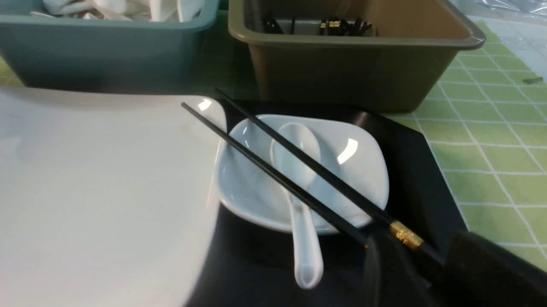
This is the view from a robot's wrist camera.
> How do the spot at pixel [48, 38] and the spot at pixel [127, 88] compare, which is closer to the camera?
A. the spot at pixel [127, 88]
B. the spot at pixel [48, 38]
B
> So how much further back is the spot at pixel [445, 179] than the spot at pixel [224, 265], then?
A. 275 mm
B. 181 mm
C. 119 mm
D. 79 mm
D
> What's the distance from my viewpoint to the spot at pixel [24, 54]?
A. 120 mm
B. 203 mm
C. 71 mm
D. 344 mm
D
